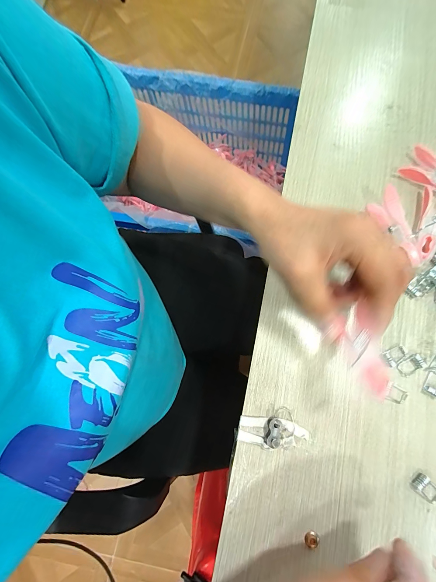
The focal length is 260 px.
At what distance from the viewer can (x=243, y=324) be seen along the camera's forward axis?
37.4cm

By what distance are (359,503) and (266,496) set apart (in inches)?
3.11

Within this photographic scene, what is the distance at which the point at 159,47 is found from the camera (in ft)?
4.47

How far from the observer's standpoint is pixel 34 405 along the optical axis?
0.18 metres

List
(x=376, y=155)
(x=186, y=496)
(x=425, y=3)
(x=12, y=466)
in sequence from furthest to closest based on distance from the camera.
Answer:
(x=186, y=496) → (x=425, y=3) → (x=376, y=155) → (x=12, y=466)

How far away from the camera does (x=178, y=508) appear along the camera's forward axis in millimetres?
780

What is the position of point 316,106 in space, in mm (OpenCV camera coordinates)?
(113, -197, 309)

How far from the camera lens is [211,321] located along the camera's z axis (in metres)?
0.39

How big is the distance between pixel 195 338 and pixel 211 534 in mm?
394

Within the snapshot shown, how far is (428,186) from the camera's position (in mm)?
267

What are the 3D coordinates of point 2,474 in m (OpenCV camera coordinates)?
(-0.129, 0.114, 0.156)

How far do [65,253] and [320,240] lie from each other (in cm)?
17.3

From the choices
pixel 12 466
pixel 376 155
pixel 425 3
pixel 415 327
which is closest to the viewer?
pixel 12 466

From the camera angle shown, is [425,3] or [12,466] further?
[425,3]

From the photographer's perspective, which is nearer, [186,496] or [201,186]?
[201,186]

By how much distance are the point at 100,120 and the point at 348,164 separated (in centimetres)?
24.4

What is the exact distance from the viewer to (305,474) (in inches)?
7.73

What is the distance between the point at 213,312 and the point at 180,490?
2.596 feet

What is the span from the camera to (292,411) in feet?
0.70

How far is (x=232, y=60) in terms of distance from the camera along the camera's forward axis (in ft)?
3.98

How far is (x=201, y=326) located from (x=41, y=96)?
28.1 cm

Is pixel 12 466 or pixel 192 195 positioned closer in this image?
pixel 12 466

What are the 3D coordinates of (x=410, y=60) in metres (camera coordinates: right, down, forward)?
(0.230, -0.264, 0.325)
